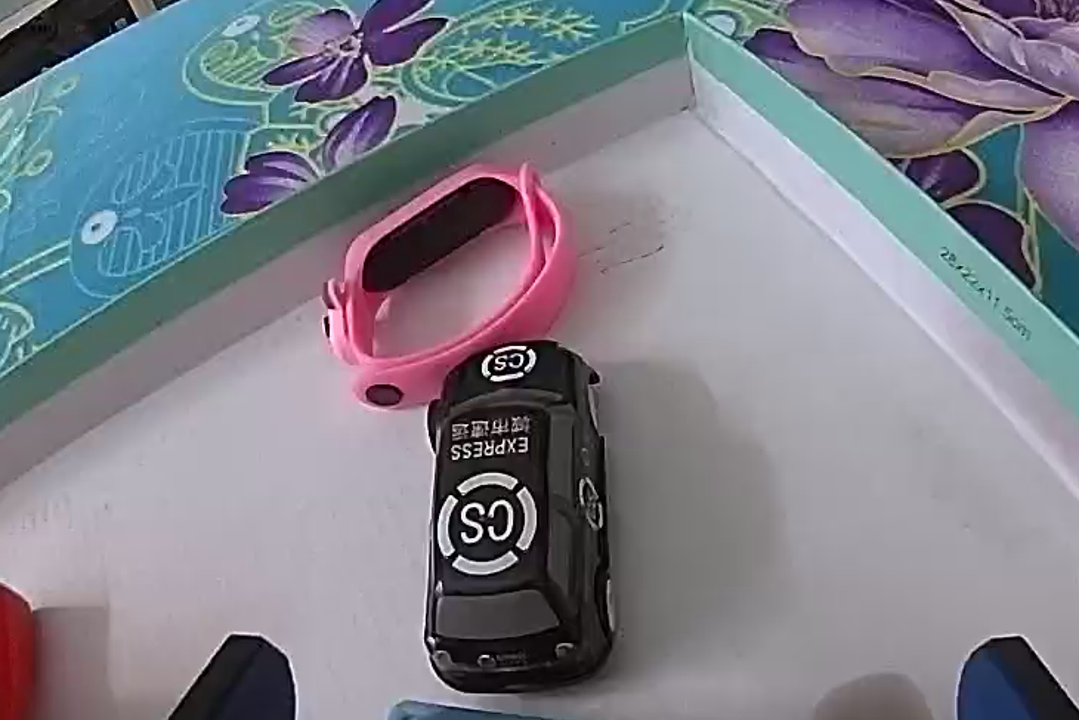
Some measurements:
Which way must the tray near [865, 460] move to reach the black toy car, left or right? left
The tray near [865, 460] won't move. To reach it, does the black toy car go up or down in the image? up
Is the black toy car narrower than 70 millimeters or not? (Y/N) Y
